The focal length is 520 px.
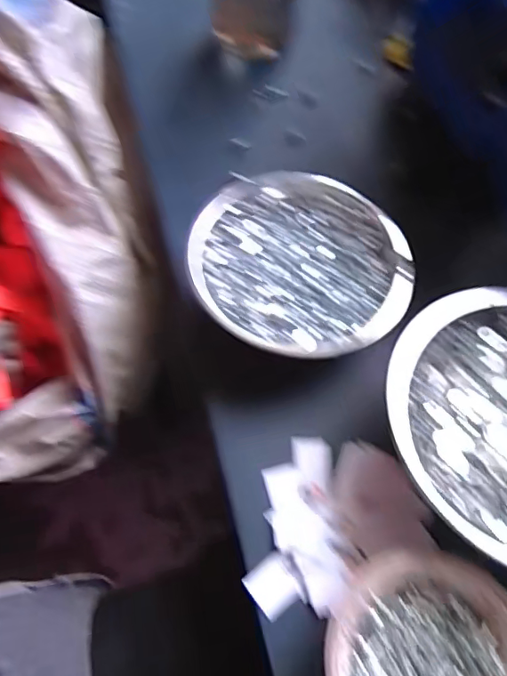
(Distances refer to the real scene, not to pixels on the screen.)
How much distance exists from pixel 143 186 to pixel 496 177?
369mm

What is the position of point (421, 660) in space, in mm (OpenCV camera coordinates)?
(101, 194, 311)

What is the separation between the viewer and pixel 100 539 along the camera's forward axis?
2.942ft

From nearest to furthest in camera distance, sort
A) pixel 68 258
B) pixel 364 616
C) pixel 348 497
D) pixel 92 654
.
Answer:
pixel 364 616
pixel 348 497
pixel 92 654
pixel 68 258

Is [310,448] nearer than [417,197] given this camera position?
Yes

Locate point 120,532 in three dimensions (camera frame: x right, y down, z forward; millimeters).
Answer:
(-231, 338, 901)

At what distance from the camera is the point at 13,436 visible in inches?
20.41

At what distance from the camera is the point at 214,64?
61.0 centimetres

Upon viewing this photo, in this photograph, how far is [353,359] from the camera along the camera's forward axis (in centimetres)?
41.1

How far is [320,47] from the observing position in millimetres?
647

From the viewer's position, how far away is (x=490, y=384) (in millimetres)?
362

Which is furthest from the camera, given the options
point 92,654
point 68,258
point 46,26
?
point 46,26

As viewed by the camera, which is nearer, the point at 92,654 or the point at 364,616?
the point at 364,616

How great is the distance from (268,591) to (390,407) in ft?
0.484

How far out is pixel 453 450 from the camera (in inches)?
13.06

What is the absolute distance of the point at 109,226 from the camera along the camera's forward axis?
1.750ft

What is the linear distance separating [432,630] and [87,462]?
14.50 inches

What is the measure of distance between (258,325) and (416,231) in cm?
25.1

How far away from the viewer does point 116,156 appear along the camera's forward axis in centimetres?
56.8

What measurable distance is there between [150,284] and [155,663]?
0.374 metres

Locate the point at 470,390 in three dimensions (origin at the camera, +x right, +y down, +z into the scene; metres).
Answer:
(0.150, 0.036, 0.359)

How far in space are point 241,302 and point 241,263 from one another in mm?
38

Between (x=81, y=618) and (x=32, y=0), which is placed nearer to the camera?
(x=81, y=618)
